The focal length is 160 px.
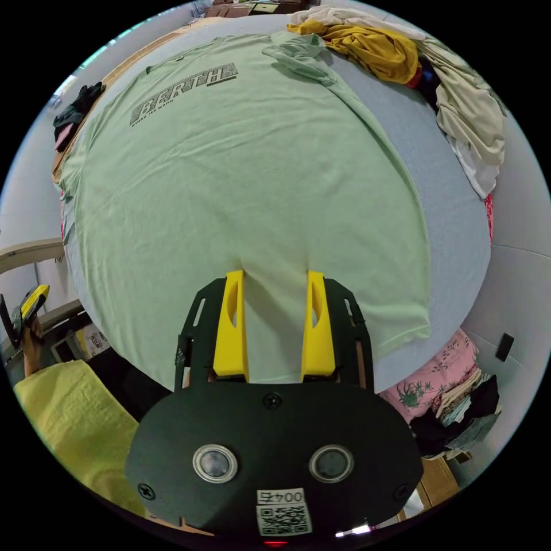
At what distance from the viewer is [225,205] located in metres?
0.21

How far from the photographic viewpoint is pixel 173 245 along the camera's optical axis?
21.8 cm

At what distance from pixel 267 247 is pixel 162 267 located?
176mm

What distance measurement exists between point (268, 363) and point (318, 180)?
0.31 metres

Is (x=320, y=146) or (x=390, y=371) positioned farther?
(x=390, y=371)

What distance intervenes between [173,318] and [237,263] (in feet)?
0.51

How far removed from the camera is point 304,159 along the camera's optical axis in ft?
0.64

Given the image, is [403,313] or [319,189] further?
[403,313]

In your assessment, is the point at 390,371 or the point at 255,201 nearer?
the point at 255,201

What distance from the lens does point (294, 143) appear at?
0.19 m

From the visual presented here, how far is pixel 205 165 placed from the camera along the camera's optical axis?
19.3 cm

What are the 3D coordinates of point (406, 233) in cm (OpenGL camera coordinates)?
(23.0, 8.3, -22.3)

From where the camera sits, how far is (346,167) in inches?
7.81

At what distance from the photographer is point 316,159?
0.20 m

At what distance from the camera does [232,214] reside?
0.21 metres

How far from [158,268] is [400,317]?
0.45m

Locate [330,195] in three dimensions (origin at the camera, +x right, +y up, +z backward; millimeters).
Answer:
(79, 124, -208)

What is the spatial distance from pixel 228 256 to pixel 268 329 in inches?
5.01

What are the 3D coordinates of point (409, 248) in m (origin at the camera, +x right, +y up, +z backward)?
(0.239, 0.058, -0.228)

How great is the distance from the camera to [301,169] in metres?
0.20

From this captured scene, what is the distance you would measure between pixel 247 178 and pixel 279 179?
0.05m
